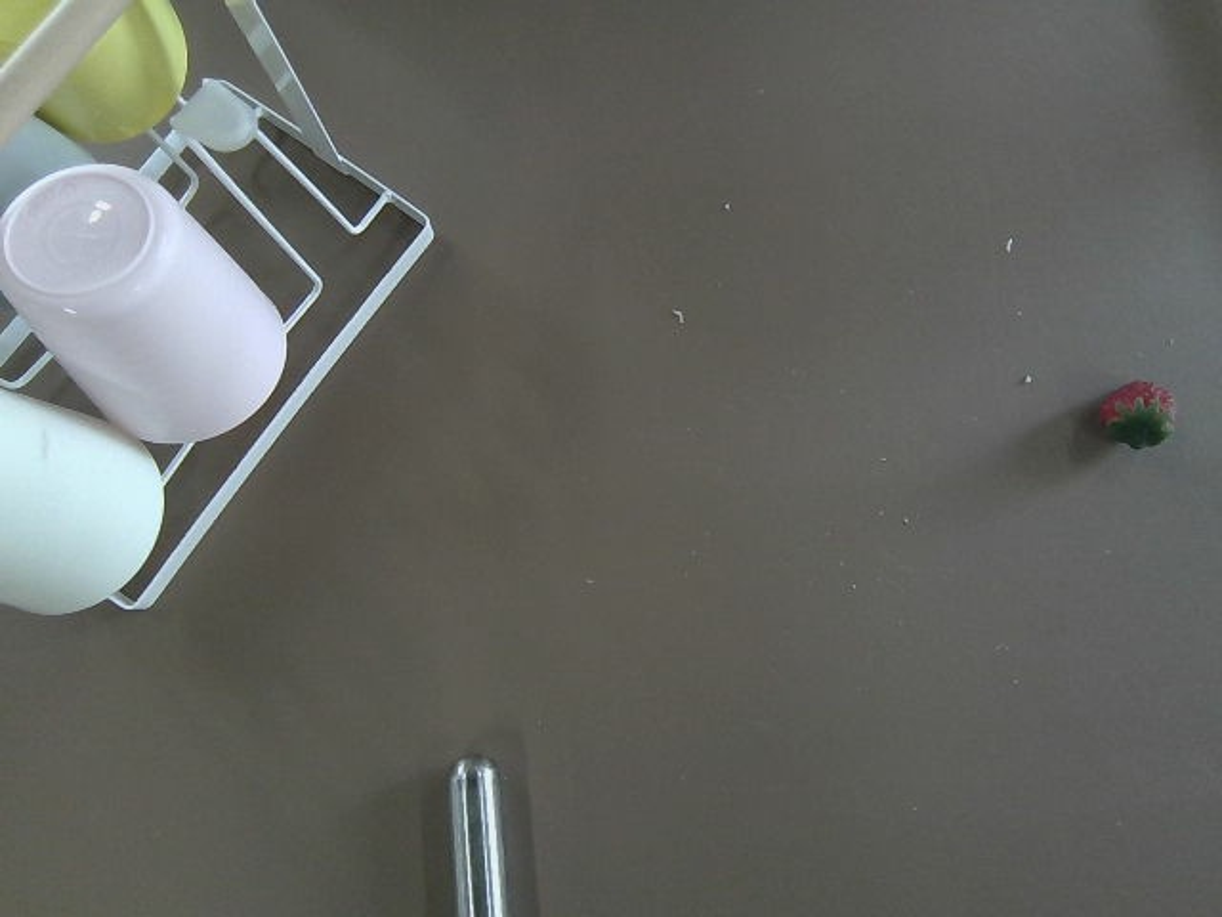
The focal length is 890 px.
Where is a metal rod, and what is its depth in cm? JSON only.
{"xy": [472, 782], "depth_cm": 38.7}
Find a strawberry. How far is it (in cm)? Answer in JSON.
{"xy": [1138, 411], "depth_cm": 41.7}
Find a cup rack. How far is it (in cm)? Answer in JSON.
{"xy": [312, 134], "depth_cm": 41.4}
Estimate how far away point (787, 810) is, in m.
0.406
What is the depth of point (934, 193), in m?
0.458
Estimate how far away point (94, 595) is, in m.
0.318
